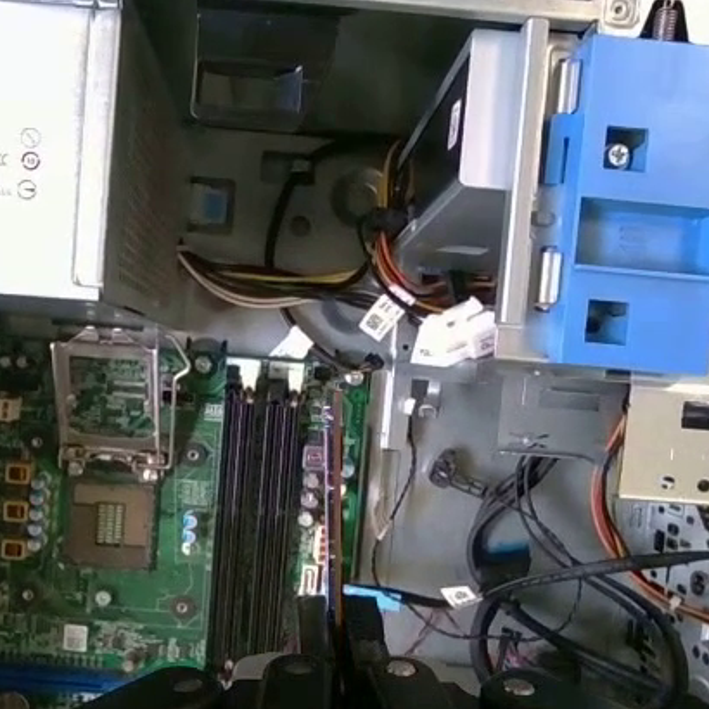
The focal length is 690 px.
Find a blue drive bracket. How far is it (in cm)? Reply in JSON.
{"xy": [638, 161], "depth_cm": 17.2}
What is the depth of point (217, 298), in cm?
33.4
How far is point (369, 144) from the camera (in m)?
0.326
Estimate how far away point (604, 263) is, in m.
0.176
